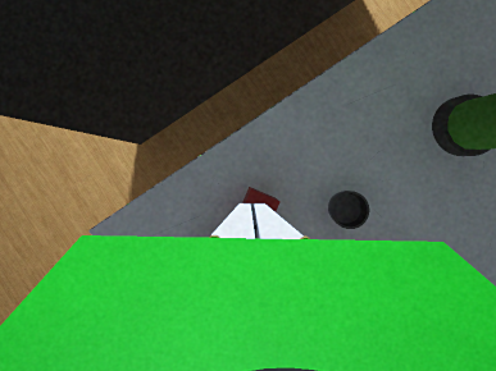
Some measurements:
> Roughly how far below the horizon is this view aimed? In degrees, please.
85
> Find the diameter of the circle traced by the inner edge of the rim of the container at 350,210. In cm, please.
4.8
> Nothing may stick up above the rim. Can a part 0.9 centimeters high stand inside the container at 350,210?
yes
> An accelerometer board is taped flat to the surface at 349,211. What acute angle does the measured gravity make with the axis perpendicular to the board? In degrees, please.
0
